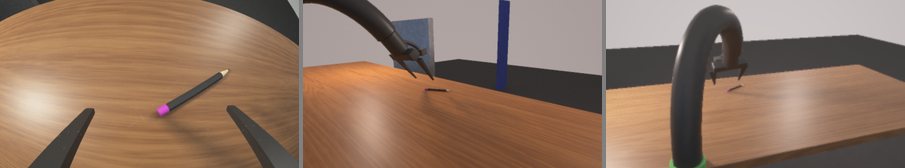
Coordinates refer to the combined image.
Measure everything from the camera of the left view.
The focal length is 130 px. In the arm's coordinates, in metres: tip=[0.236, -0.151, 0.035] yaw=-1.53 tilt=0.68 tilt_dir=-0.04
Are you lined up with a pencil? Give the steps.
Pencil: pixel (190, 93)
Where the gripper would land if lowered vertically: (156, 112)
Error right in the image: about 0.037 m
Error up in the image: about 0.020 m
Image right, in the arm's axes = (cos(yaw), sin(yaw)) = (cos(-1.53), sin(-1.53)) = (0.041, -0.999)
Image up, in the arm's axes = (-sin(yaw), cos(yaw)) = (0.999, 0.041)
Move = error right * image right + error up * image up = 0.037 * (0.041, -0.999) + 0.020 * (0.999, 0.041) = (0.021, -0.036) m
New position = tip + move = (0.236, -0.151) + (0.021, -0.036) = (0.257, -0.187) m
Distance to move = sqrt(0.021^2 + (-0.036)^2) = 0.042 m
Lined up (within 0.02 m)? 0.042 >= 0.02, so no
